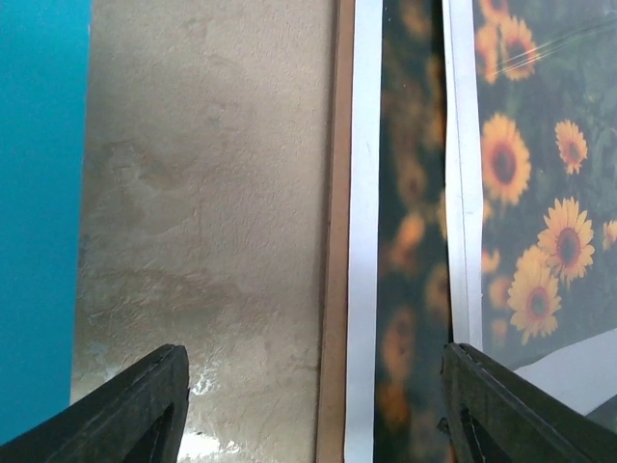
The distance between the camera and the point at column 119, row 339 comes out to 4.8 inches.
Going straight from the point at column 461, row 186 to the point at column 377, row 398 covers 4.6 inches.
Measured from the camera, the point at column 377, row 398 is 6.6 inches away.
